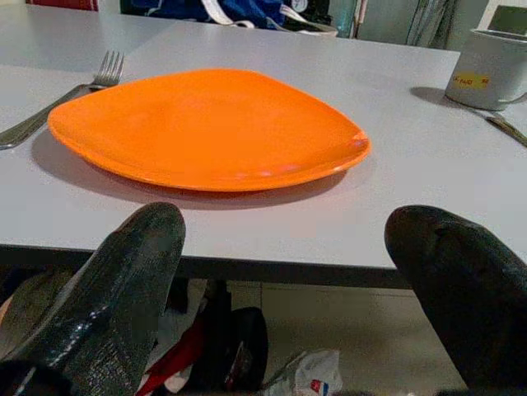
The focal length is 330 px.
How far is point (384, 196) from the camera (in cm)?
22.3
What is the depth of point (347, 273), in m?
0.170
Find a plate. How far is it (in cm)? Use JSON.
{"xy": [210, 124], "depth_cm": 28.5}
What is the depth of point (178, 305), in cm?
67.5
